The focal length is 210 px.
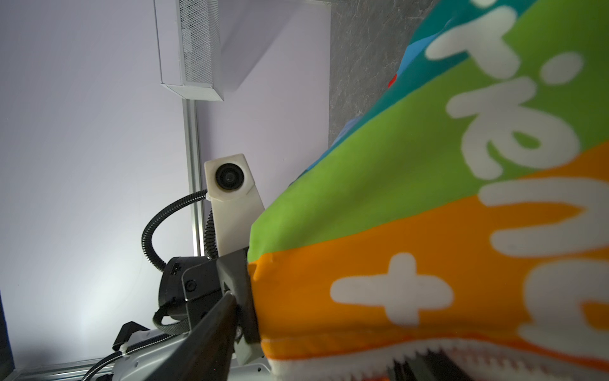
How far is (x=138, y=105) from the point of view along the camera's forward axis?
1.858ft

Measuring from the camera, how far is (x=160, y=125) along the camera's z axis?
1.905ft

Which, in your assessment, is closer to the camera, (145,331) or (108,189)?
(145,331)

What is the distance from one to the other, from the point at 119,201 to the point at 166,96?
0.31m

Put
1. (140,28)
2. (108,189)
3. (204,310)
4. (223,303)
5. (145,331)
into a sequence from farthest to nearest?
(108,189) > (140,28) > (145,331) > (204,310) > (223,303)

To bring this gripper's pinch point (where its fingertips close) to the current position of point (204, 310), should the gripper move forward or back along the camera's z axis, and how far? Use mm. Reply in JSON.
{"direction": "forward", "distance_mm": 79}

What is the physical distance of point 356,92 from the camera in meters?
0.40

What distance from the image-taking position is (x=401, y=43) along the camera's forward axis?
262 millimetres

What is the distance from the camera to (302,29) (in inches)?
22.98

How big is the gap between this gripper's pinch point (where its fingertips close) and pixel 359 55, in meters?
0.40

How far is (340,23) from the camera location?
0.48 meters

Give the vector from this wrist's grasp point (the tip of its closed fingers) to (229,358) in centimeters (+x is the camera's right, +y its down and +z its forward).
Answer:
(-3.0, 1.5, -0.9)

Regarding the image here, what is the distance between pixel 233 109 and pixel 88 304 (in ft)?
2.25

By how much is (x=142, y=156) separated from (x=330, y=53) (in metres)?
0.57

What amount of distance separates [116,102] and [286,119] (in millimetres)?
445

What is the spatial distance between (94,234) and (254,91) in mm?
590

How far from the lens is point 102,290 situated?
0.63m

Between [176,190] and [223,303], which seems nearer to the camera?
[223,303]

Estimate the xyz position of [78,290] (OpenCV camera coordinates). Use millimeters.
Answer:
(-666, 291, 618)

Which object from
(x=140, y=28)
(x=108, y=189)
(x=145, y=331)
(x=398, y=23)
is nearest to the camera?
(x=398, y=23)

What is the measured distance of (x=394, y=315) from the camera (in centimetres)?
7.5

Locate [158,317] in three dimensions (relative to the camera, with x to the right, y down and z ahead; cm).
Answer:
(-13.8, 11.5, 19.6)

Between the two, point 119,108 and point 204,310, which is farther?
point 119,108

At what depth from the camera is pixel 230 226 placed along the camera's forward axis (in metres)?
0.15

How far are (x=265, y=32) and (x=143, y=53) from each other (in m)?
0.32

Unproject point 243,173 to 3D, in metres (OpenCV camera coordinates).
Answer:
(-0.045, -0.007, 0.151)

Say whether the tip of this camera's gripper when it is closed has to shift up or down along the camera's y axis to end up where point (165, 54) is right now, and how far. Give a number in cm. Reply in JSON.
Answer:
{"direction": "up", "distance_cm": 28.9}
